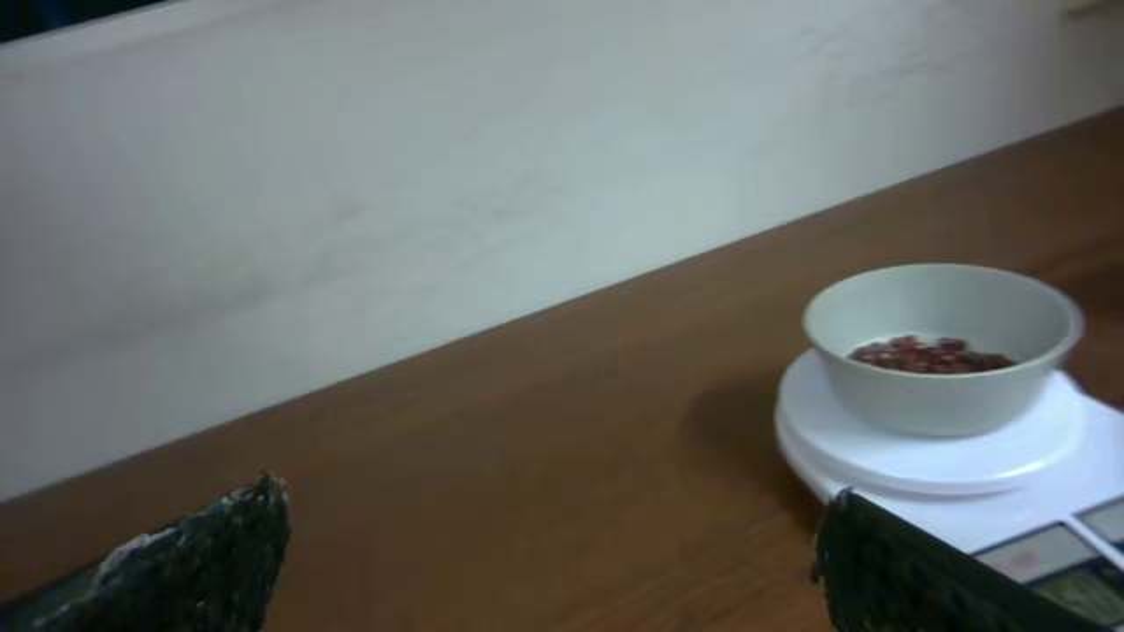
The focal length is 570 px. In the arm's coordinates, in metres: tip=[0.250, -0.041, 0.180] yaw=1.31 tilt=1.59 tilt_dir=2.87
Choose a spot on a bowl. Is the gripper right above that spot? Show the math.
Bowl: at (931, 301)
Spot straight below the gripper: below the image
Error right in the image ≈ 0.198 m
Error up in the image ≈ 0.245 m
Image right, in the arm's axes = (cos(yaw), sin(yaw)) = (cos(1.31), sin(1.31)) = (0.258, 0.966)
Image up, in the arm's axes = (-sin(yaw), cos(yaw)) = (-0.966, 0.258)
Move = error right · image right + error up · image up = 0.198 · (0.258, 0.966) + 0.245 · (-0.966, 0.258) = (-0.186, 0.254) m
Target = tip + move = (0.250, -0.041) + (-0.186, 0.254) = (0.064, 0.213) m
Length of the move = √((-0.186)² + 0.254²) = 0.315 m
Lined up (within 0.02 m)? 0.315 ≥ 0.02, so no
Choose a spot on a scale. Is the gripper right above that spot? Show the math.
Scale: at (1012, 490)
Spot straight below the gripper: below the image
Error right in the image ≈ 0.172 m
Error up in the image ≈ 0.134 m
Image right, in the arm's axes = (cos(yaw), sin(yaw)) = (cos(1.31), sin(1.31)) = (0.258, 0.966)
Image up, in the arm's axes = (-sin(yaw), cos(yaw)) = (-0.966, 0.258)
Move = error right · image right + error up · image up = 0.172 · (0.258, 0.966) + 0.134 · (-0.966, 0.258) = (-0.085, 0.201) m
Target = tip + move = (0.250, -0.041) + (-0.085, 0.201) = (0.165, 0.160) m
Length of the move = √((-0.085)² + 0.201²) = 0.218 m
Lined up (within 0.02 m)? 0.218 ≥ 0.02, so no
